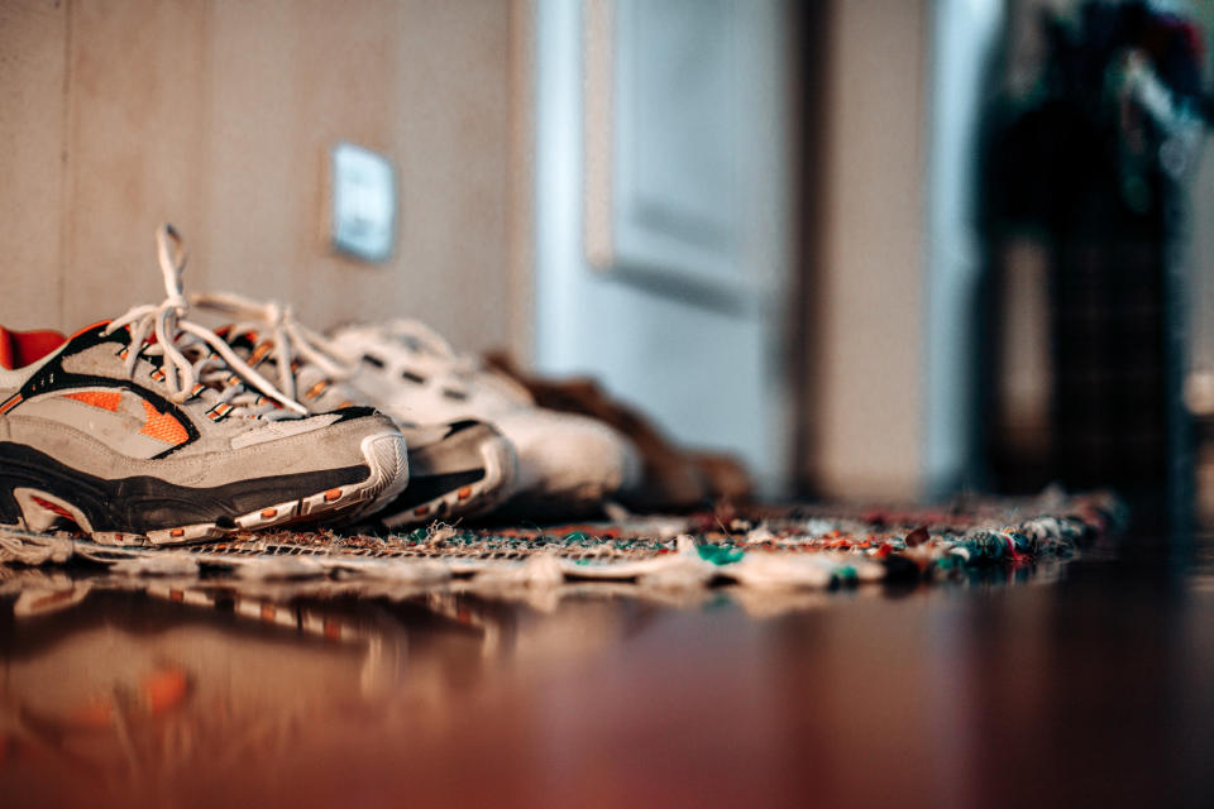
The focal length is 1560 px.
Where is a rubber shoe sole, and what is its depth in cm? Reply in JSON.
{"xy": [465, 491], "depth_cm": 81.2}
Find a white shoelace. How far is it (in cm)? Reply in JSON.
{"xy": [196, 343], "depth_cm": 81.7}
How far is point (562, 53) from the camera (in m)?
1.540
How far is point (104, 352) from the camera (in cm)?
78.5
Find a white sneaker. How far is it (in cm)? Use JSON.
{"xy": [324, 388], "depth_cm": 84.9}
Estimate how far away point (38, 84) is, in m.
0.911
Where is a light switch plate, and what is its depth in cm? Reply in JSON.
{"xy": [363, 202], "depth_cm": 122.3}
